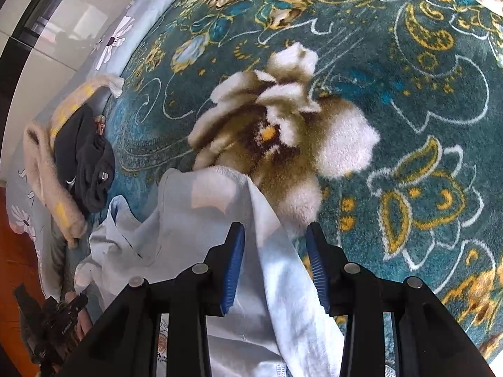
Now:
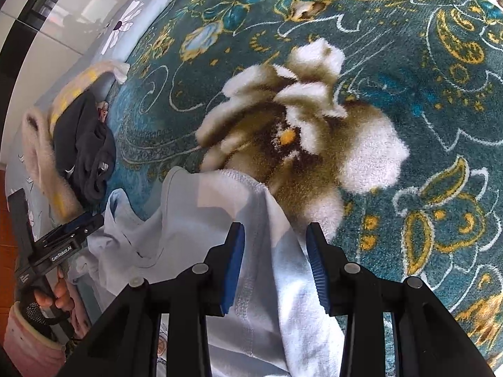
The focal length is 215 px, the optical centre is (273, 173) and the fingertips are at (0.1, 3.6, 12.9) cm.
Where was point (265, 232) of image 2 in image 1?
[252, 220]
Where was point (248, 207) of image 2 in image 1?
[237, 200]
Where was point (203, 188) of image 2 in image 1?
[196, 187]
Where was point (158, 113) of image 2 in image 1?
[153, 123]
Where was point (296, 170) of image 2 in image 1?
[276, 162]
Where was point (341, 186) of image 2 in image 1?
[318, 173]
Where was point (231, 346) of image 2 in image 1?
[226, 333]
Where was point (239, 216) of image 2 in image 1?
[228, 209]
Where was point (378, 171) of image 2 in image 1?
[351, 157]
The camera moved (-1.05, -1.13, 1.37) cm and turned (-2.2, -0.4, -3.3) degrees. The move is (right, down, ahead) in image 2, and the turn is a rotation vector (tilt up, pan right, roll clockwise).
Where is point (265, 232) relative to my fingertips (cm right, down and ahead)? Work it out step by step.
In image 1: (252, 220)
Lens distortion: small
Corrected for the turn = (252, 220) rotated by (2.2, 0.4, 3.3) degrees = (251, 210)
Disparity in y = 210 - 232 = -22 px
Pixels from centre = 210 - 173 = 37 px
Depth = (focal length × move down - pixels from centre × move ahead) / disparity = (215 × (-1.13) - 37 × 1.37) / (-22) = (-242.95 - 50.69) / (-22) = -293.64 / (-22) = 13.3 cm
Right of the camera = (x - centre x) × depth / focal length = (265 - 273) × 13.3 / 215 = -0.5 cm
Down from the camera = (y - centre y) × depth / focal length = (232 - 173) × 13.3 / 215 = 3.6 cm
From the fingertips = (right, down, depth) - fingertips = (-0.5, 3.6, 13.3) - (0.1, 3.6, 12.9) = (-0.6, 0.0, 0.4) cm
Between the fingers? yes
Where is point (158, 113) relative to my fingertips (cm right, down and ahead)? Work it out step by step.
In image 1: (153, 123)
Lens distortion: too large to triangulate
Estimated depth ≈ 23.1 cm
Right of the camera ≈ -14.2 cm
Down from the camera ≈ -7.4 cm
From the fingertips = (right, down, depth) - fingertips = (-14.2, -7.4, 23.1) - (0.1, 3.6, 12.9) = (-14.3, -11.0, 10.2) cm
Between the fingers? no
